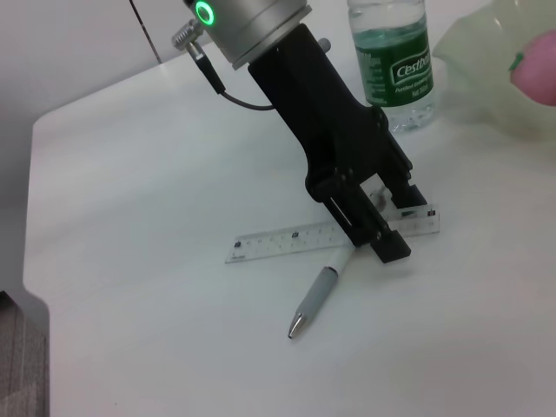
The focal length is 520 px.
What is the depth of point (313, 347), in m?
0.321
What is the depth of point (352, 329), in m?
0.323
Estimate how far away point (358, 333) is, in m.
0.320
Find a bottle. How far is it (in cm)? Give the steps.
Location: (393, 61)
Edge pixels: (360, 68), (431, 60)
Apparent size = √((431 − 360)² + (68 − 60)²) = 71 px
Real size ≈ 5.8 cm
Distance = focal length × real size ÷ apparent size = 520 × 5.8 ÷ 71 = 42.5 cm
